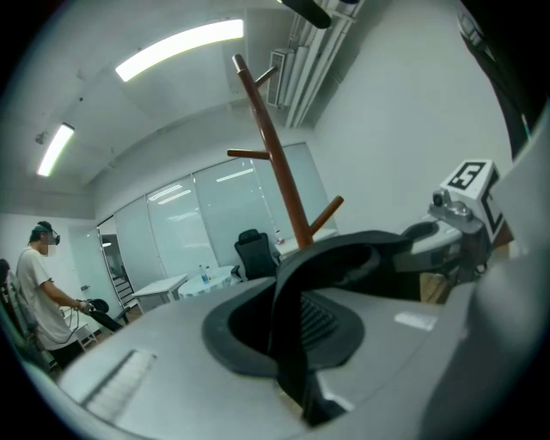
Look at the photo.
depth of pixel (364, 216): 184 cm
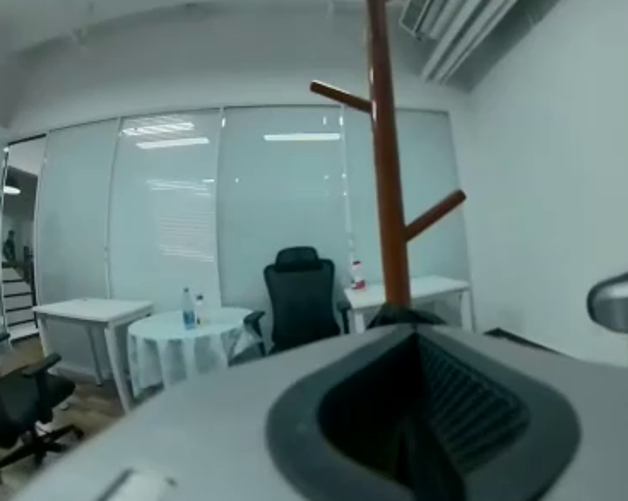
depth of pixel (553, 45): 90 cm
